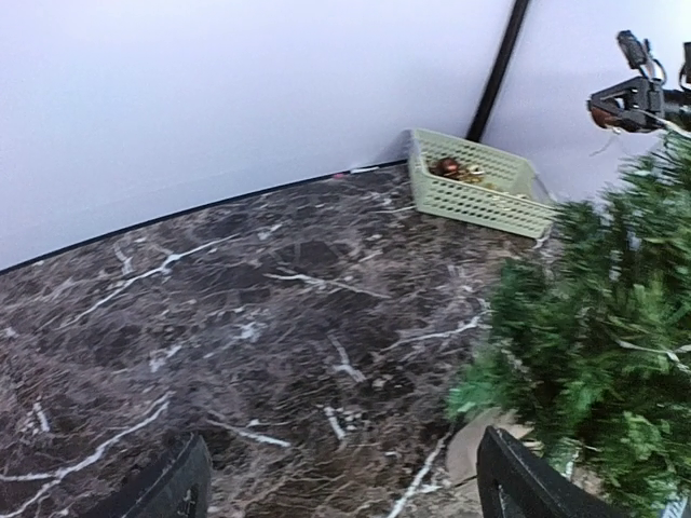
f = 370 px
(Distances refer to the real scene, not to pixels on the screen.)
The segment joining the point at 50,188 and the point at 214,394 has a length of 36.9 cm.
The point at 214,394 appears at a camera distance of 35.4 cm.
The point at 367,288 has a depth from the camera of 50.1 cm.
The distance from the camera to the point at 50,188 is 40.6 cm.
The point at 114,223 sits 51.1 cm from the camera.
Between the point at 499,307 and the point at 444,400, the one that comes first in depth is the point at 499,307.
